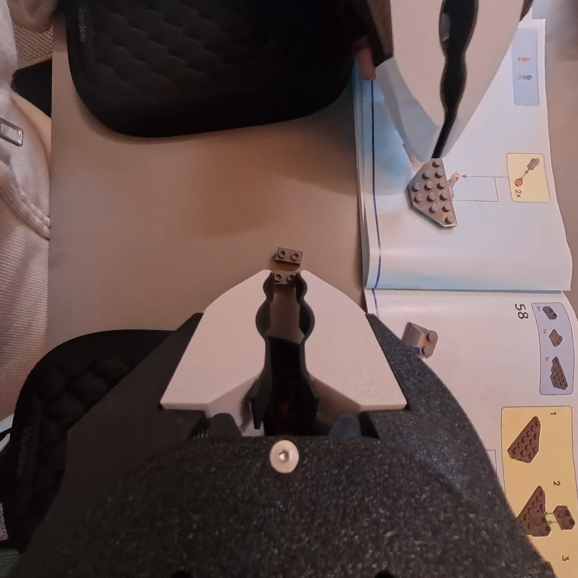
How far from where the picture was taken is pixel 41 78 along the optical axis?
0.177 m

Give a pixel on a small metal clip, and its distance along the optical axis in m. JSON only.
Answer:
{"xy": [12, 133], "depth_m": 0.137}

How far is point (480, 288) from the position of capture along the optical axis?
0.508ft

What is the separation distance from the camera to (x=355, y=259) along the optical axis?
0.517ft

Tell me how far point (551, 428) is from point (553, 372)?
0.109 ft

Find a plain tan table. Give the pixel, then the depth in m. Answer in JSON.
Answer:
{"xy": [187, 194], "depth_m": 0.161}

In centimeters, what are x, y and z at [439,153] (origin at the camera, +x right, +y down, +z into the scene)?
(8.6, -7.7, 13.9)

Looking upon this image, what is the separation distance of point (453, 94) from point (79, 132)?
22.9 centimetres

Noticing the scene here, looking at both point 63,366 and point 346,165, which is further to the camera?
point 346,165

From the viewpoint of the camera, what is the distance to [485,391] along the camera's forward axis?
148 millimetres

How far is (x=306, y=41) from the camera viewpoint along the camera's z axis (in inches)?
5.96

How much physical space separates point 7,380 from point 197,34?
0.245 metres

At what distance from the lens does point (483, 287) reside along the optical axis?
0.155 metres

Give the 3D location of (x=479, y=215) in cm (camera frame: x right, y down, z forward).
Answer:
(12.5, -4.9, 16.0)

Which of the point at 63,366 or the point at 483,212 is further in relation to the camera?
the point at 483,212

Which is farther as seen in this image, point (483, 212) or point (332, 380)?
point (483, 212)

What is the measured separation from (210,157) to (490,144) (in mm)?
190

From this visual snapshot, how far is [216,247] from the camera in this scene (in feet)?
0.517

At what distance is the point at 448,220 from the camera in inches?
6.10
